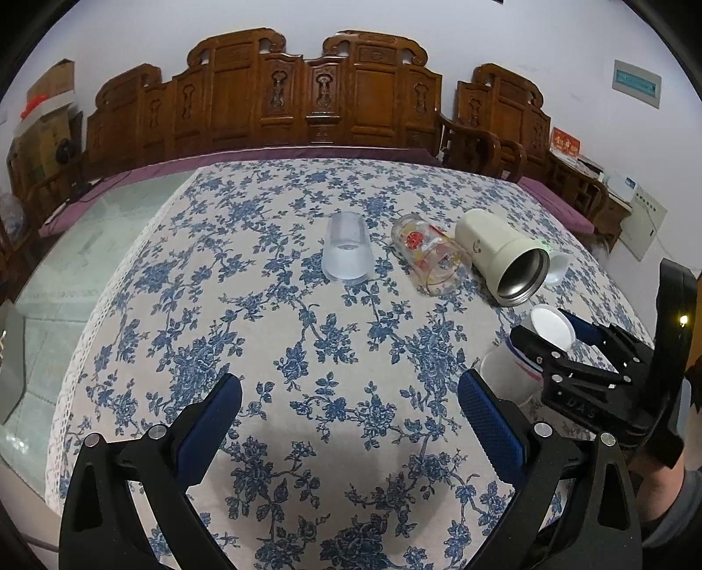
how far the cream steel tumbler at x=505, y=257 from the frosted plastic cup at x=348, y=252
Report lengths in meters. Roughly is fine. approx. 0.18 meters
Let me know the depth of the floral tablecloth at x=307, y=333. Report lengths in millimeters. approx. 264 millimeters
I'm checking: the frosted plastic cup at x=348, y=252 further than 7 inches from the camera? yep
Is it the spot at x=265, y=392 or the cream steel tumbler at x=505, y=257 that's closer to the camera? the spot at x=265, y=392
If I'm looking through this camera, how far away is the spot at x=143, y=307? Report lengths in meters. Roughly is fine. approx. 0.26 meters
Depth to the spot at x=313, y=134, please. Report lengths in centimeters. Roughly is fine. approx. 114 centimeters
